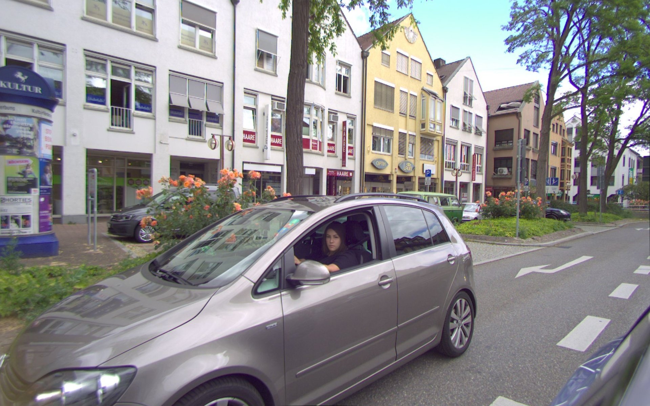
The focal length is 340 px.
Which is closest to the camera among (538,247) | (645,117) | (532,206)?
(538,247)

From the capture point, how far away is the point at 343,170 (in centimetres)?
2365

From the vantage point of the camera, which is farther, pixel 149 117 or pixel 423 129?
pixel 423 129

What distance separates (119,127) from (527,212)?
1949 cm

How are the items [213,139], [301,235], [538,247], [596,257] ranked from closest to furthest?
1. [301,235]
2. [596,257]
3. [538,247]
4. [213,139]

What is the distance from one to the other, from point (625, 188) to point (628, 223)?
39.0 m

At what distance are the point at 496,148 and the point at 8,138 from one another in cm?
4456

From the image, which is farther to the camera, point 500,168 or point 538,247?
point 500,168

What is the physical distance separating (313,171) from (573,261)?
63.1ft

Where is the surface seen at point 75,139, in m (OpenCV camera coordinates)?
(-9.83, -2.30, 13.46)

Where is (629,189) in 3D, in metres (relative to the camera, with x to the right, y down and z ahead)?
(48.63, -1.39, 52.99)

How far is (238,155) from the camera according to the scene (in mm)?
18155

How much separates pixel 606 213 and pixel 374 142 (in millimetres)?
18524

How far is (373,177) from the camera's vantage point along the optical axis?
1144 inches

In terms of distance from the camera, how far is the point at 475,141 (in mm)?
36616

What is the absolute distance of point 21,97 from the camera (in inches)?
294

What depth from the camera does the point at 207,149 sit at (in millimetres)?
17149

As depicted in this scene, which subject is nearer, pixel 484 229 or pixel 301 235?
pixel 301 235

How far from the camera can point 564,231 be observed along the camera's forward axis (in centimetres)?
1465

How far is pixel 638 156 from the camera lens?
6253cm

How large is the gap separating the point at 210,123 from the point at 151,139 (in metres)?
3.05

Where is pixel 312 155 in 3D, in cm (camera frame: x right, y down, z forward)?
(-49, -261, 2098)

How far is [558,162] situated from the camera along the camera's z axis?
48.6m
